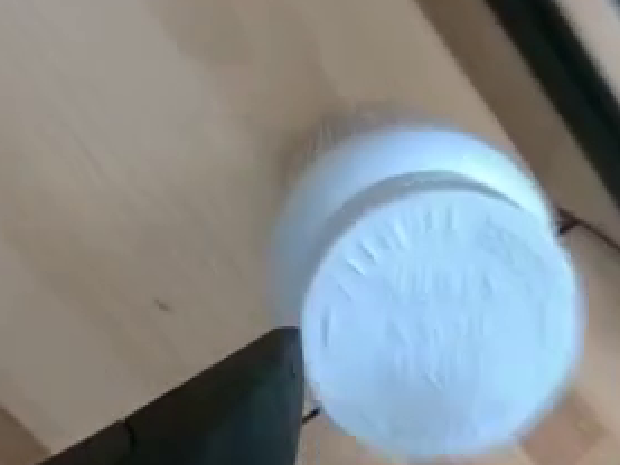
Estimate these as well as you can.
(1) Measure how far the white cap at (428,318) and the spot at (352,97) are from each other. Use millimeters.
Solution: 131
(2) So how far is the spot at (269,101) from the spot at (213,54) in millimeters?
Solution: 23
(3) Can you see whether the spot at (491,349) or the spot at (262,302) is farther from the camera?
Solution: spot at (262,302)
